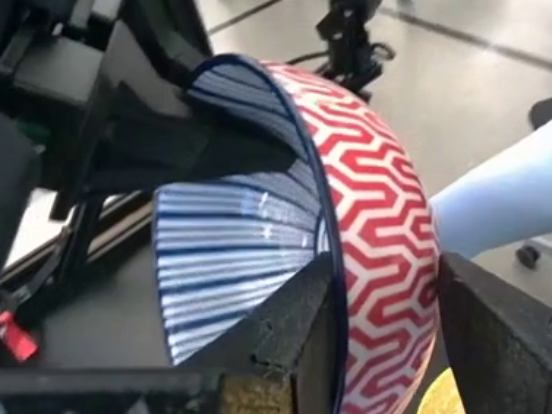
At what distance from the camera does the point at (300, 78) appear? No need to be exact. Approximately 12 cm.
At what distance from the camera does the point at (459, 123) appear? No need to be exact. Approximately 188 cm.
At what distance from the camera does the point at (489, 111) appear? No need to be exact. Approximately 190 cm.
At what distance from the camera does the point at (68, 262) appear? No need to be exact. Approximately 55 cm.
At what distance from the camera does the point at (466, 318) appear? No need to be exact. Approximately 8 cm.
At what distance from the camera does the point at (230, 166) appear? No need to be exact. Approximately 17 cm.
